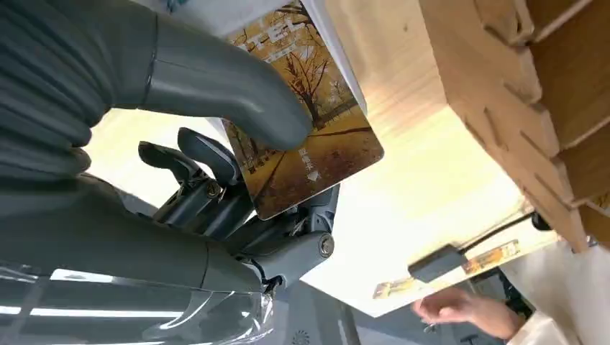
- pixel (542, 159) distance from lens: 15.8 cm
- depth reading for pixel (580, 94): 14.2 cm
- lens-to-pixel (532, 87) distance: 13.0 cm
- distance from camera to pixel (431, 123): 28.7 cm
